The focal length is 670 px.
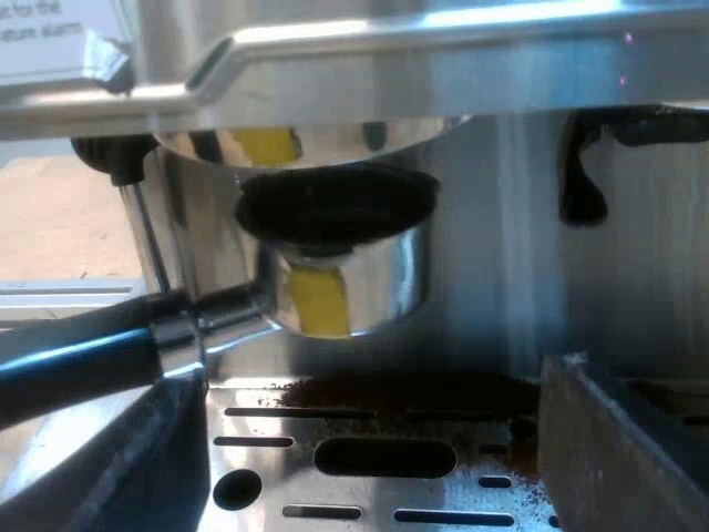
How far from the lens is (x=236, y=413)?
0.300 metres

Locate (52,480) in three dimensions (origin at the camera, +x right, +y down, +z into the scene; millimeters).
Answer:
(-38, 24, 82)

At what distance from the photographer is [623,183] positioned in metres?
0.250

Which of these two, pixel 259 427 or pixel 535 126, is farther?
pixel 259 427

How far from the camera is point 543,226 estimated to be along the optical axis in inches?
10.33

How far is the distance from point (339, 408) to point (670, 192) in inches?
6.21

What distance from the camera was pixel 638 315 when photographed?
278 millimetres

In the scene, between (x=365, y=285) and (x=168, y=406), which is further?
(x=365, y=285)

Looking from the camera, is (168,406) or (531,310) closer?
(168,406)

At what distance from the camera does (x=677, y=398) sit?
282 mm

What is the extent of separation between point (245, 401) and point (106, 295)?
0.193 meters

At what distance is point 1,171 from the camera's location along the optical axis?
722 mm

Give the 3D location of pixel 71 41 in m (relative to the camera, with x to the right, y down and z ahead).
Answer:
(-0.051, -0.042, 0.120)

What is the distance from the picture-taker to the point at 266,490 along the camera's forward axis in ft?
0.866

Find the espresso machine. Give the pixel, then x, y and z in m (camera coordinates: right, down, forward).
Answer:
[443,67], at (0.014, -0.037, 0.119)

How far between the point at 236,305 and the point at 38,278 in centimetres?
38.0

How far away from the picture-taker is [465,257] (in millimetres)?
273

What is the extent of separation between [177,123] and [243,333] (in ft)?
0.332
